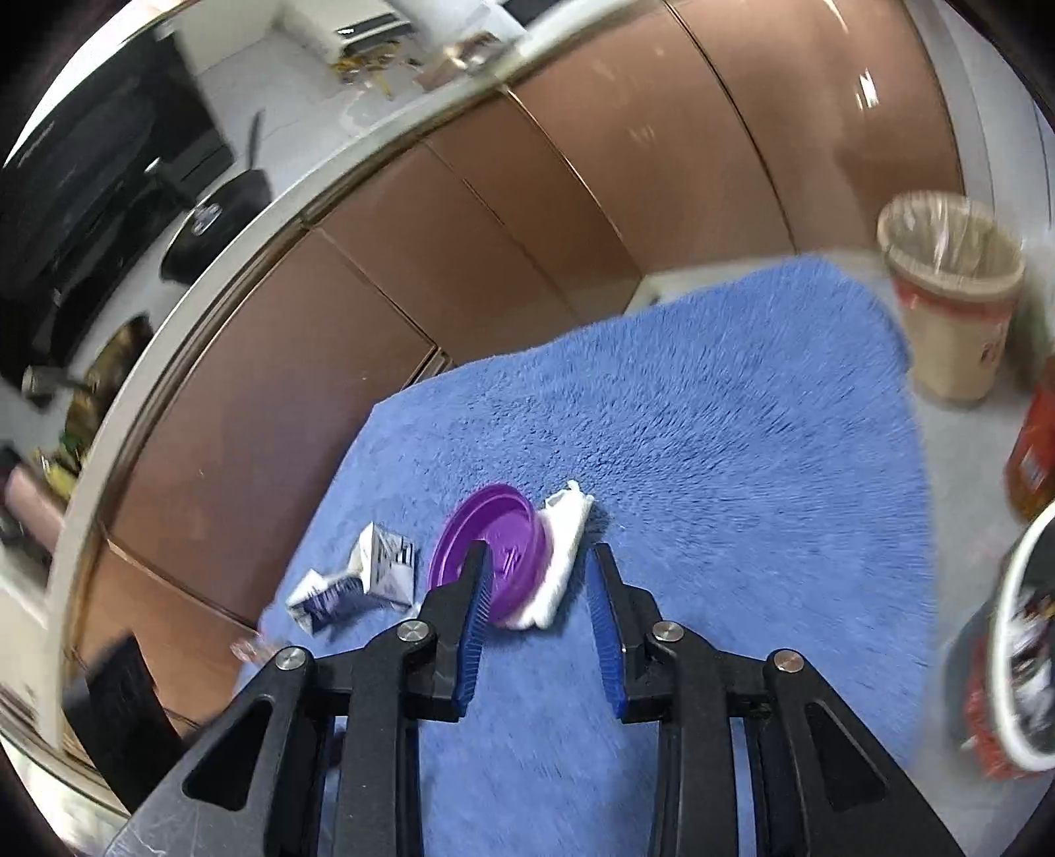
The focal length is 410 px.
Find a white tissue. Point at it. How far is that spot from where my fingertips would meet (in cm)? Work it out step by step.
Where the fingertips would meet: pixel (539, 560), depth: about 12.9 cm
White tissue: pixel (566, 513), depth: about 19.4 cm
Forward = object depth - fingertip depth = 19.4 - 12.9 = 6.5 cm
Right of the fingertips: about 1.3 cm
Down from the fingertips: about -0.5 cm
Straight-line distance = sqrt(forward^2 + right^2 + down^2) = sqrt(6.5^2 + 1.3^2 + (-0.5)^2) = 6.6 cm
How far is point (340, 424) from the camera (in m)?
0.59
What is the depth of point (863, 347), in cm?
15.1
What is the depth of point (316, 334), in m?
0.54
